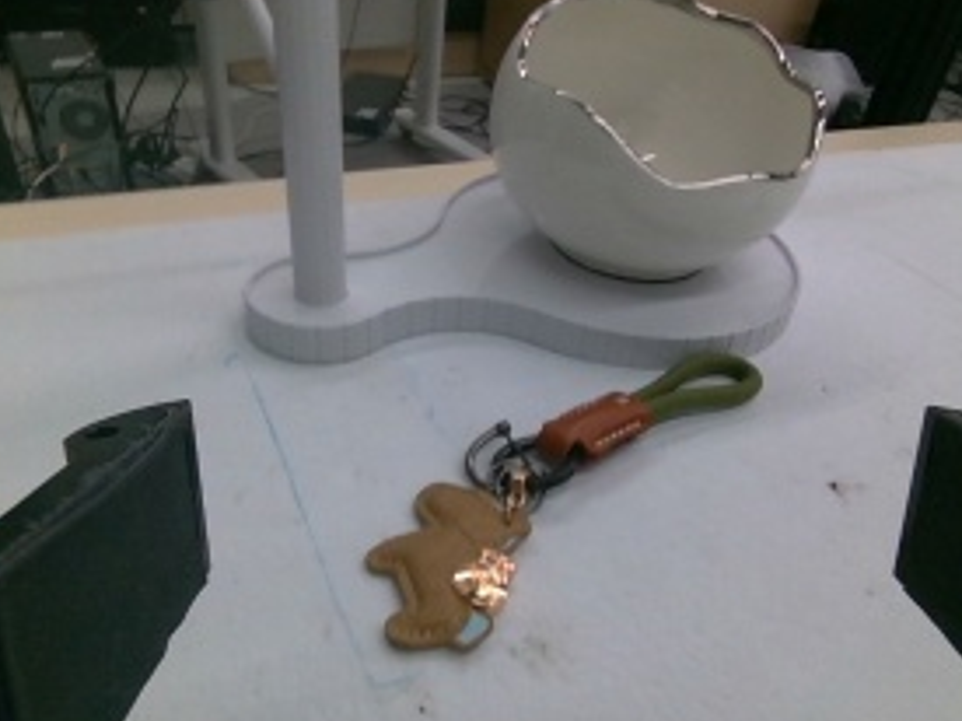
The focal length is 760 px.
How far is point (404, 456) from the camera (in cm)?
25.0
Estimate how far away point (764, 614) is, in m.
0.214
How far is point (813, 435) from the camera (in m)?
0.278
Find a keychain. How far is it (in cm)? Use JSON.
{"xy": [446, 561], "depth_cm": 21.3}
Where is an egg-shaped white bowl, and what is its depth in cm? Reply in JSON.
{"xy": [659, 117], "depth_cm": 36.2}
